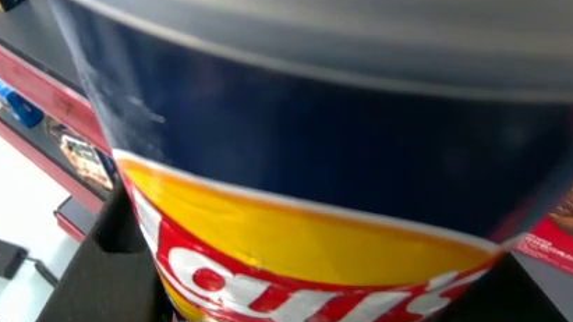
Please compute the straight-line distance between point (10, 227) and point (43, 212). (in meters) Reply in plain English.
The distance separating point (10, 227) and point (43, 212) is roughly 0.121 m.

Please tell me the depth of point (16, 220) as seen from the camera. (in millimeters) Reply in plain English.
Point (16, 220) has a depth from the camera of 1438 mm.

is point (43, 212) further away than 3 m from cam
no

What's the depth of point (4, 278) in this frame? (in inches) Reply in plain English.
The distance from the camera to point (4, 278) is 52.8 in.

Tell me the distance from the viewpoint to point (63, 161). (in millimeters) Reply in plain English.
Point (63, 161) lies at roughly 903 mm from the camera.

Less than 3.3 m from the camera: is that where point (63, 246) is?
yes

